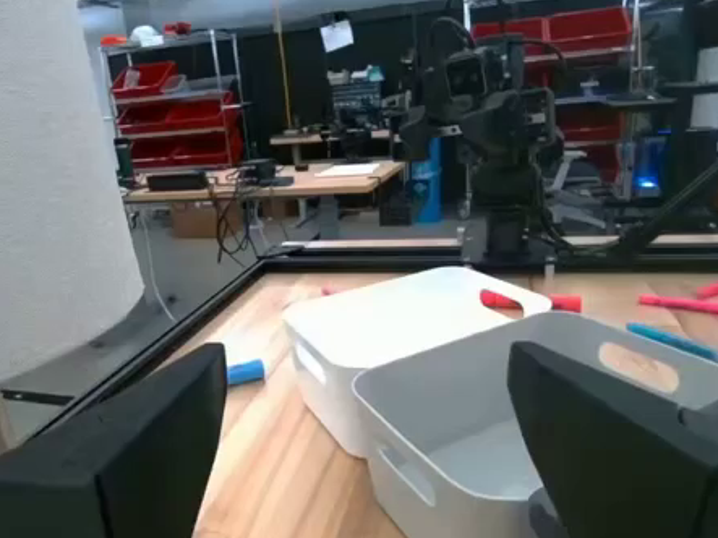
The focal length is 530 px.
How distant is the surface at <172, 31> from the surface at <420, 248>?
Around 512.1cm.
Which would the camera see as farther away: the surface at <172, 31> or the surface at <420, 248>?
That would be the surface at <172, 31>.
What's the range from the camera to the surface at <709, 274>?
Its depth is about 68.9cm.
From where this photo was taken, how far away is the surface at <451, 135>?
Somewhere near 59.6cm.
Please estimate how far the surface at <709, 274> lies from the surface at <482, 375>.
Approximately 46.6cm.
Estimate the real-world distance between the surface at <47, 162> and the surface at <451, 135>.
Roughly 47.9cm in a straight line.
